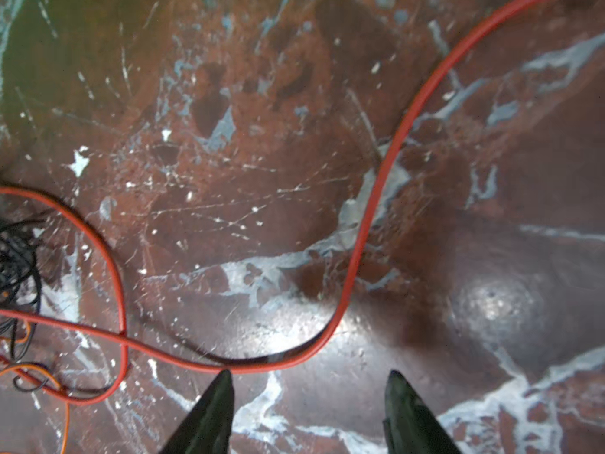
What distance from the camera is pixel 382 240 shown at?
0.338ft

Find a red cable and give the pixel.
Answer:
[355, 261]

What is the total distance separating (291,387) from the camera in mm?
130

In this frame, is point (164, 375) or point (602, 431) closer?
point (602, 431)

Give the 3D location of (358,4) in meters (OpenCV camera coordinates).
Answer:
(0.017, -0.064, 0.088)

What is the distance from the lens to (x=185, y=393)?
15.1 centimetres

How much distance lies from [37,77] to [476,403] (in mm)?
221

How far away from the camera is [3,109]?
14.2 cm

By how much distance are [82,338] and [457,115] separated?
20.5cm

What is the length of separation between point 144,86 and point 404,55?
0.324 ft

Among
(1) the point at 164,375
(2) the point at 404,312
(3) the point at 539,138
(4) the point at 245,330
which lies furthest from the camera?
(1) the point at 164,375

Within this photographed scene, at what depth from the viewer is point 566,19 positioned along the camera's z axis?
7.5cm

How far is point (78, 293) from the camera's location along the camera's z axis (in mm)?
157

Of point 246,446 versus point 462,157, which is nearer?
point 462,157

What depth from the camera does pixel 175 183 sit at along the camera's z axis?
12.3 cm

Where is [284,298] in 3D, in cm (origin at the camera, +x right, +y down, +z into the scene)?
(-0.8, 2.7, 12.1)

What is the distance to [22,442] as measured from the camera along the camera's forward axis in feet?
0.69

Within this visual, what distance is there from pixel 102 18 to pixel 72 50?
0.02m
